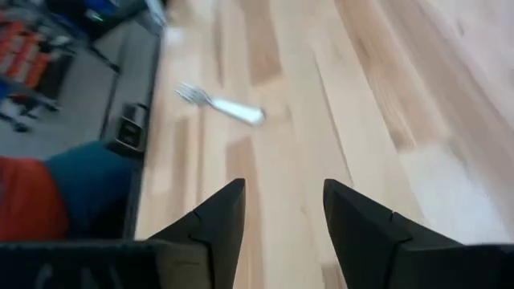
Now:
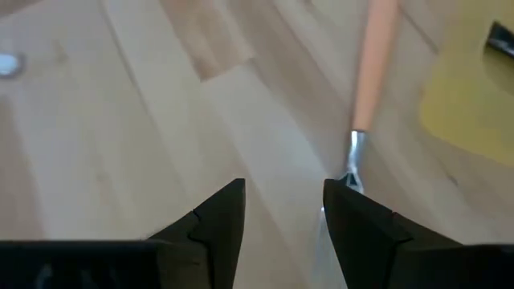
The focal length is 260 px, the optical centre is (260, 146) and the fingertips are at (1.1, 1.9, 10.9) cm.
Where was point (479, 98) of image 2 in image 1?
out of view
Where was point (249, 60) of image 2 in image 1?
[447, 141]
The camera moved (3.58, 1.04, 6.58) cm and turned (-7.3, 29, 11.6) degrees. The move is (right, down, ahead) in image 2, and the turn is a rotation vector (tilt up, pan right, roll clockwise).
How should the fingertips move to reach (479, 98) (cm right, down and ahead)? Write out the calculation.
Match in image 1: out of view, so can't triangulate
Depth by eye ≈ 16.7 cm
Right of the camera ≈ 14.3 cm
Down from the camera ≈ -3.1 cm
From the fingertips = (right, down, depth) − fingertips = (14.3, -3.1, 16.7) − (1.1, 1.9, 10.9) = (13.2, -5.0, 5.8) cm
Is that point where the fingertips would close? no
